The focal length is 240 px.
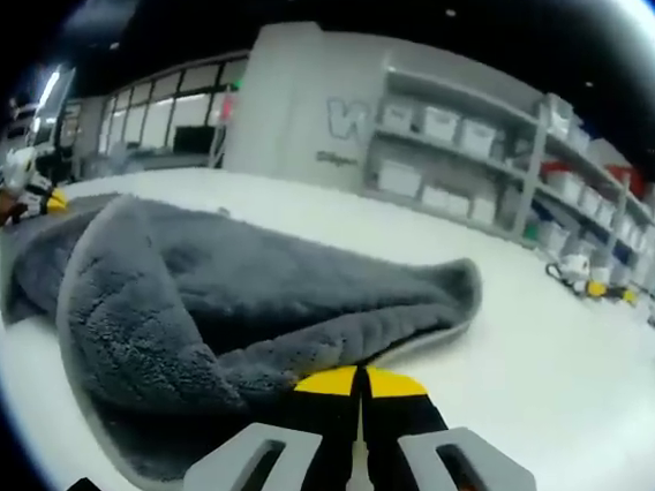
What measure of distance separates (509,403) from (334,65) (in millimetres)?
3049

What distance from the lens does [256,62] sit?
2.28 meters

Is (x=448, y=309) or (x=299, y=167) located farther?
(x=299, y=167)

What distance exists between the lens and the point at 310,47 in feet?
7.18

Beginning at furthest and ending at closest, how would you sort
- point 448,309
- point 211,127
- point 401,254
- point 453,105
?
point 211,127, point 453,105, point 401,254, point 448,309

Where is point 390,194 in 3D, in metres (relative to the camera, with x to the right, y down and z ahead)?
(0.560, -0.467, 2.136)

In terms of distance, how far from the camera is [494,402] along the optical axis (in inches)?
4.58

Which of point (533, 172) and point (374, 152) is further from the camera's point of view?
point (374, 152)

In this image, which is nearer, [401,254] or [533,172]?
[401,254]

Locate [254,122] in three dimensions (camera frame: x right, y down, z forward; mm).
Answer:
(-881, -1424, 2521)

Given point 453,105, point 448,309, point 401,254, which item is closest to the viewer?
point 448,309

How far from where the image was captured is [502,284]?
0.34m

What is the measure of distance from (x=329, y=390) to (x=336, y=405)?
0.035 ft

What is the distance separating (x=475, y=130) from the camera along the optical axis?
62.20 inches

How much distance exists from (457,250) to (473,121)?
8.018 feet

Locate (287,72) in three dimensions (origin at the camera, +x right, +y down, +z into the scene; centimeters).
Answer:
(-51.9, -200.9, 230.8)

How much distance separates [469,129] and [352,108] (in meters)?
1.31

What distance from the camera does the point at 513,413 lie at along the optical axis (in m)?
0.10

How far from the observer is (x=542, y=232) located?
6.074 ft

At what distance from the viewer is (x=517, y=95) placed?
1.81 meters

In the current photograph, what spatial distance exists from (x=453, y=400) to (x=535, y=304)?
0.28 m

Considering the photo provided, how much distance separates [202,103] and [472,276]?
4.54 meters

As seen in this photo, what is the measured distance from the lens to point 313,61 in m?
2.25
